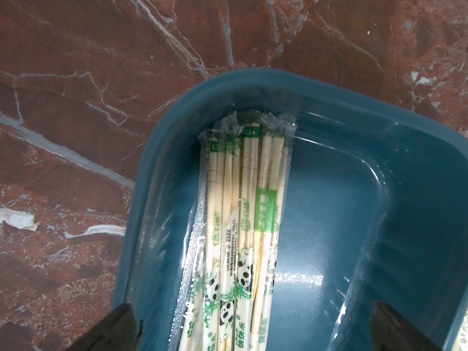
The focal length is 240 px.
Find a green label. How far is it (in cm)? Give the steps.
Position in the image: (266, 195)
Opposite edges: (263, 232), (266, 189)
Size in the image = sqrt((266 - 263)^2 + (232 - 189)^2) = 43 px
Actual size ≈ 2.6 cm
Distance from the camera = focal length * actual size / size in the image = 240 * 2.6 / 43 = 14.5 cm
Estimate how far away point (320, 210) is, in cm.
16.8
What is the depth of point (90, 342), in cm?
7.4
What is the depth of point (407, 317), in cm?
14.3
